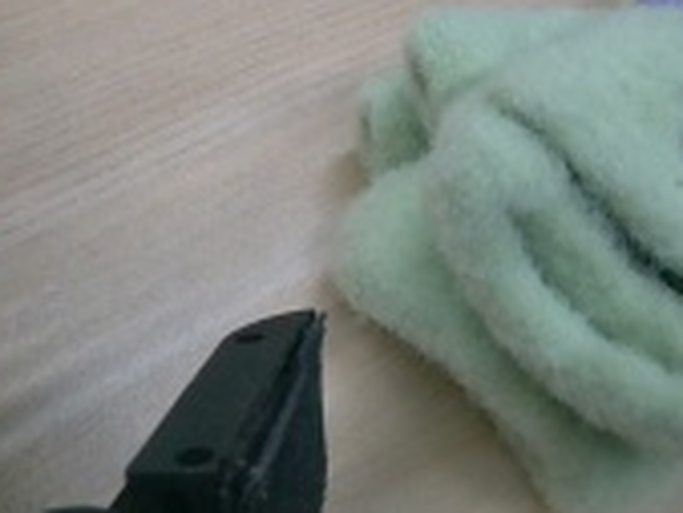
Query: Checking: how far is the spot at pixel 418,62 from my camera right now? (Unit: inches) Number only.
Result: 6.2
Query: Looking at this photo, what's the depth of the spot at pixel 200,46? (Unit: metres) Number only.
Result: 0.175
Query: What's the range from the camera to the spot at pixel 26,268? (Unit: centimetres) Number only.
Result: 14.2
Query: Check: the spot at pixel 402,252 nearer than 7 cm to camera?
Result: No.
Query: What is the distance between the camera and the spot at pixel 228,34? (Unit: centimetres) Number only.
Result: 17.8
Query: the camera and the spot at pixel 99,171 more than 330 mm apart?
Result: No.
